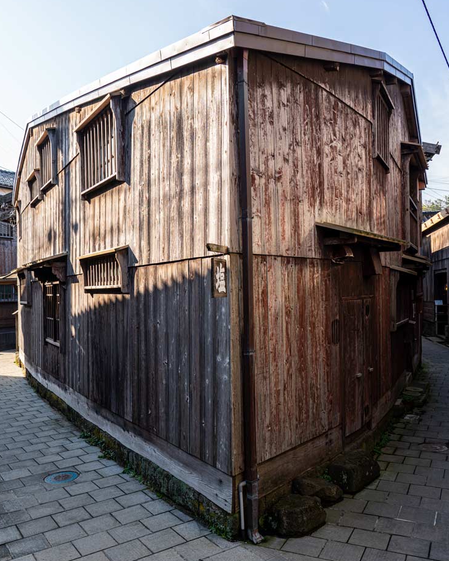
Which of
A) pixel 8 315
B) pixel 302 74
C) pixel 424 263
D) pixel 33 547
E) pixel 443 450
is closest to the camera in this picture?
pixel 33 547

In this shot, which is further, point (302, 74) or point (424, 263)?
point (424, 263)

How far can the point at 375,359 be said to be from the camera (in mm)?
7910

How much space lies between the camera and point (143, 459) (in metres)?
6.42

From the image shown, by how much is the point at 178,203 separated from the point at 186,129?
3.02 ft

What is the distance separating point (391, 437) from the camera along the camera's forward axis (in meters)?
8.25

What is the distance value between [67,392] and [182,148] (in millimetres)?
6541

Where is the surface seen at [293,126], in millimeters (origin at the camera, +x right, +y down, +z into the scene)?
(898, -2010, 5689)

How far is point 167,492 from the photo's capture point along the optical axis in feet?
19.0

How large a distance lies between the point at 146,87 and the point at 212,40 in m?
1.72

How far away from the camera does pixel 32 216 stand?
42.6ft

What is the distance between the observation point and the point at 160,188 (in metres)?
5.92

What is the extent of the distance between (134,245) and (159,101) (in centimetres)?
206

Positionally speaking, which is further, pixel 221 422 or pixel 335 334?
pixel 335 334

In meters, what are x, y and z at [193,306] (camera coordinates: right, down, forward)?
(-0.37, 0.31, 5.28)

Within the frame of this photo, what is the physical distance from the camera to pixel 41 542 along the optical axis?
15.6 ft

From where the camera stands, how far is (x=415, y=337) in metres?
13.6

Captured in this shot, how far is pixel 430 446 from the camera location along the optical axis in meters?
7.67

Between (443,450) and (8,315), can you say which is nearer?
(443,450)

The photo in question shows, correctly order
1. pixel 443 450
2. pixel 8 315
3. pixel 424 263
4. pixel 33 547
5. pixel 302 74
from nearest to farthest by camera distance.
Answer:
pixel 33 547, pixel 302 74, pixel 443 450, pixel 424 263, pixel 8 315

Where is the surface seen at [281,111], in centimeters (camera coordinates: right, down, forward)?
(71, -213, 549)

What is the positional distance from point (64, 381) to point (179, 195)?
6250mm

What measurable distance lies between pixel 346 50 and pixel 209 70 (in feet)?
8.09
